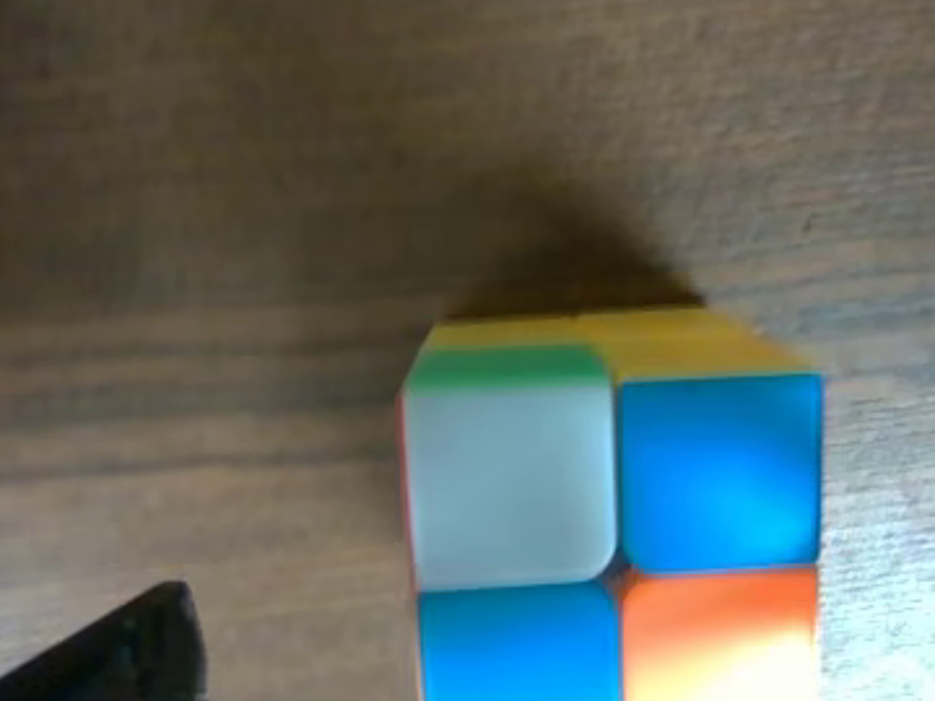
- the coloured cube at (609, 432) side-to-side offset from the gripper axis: 0.7 centimeters to the right
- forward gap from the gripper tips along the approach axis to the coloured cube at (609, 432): 1.3 centimeters
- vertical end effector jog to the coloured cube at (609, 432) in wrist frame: 1.8 centimeters up
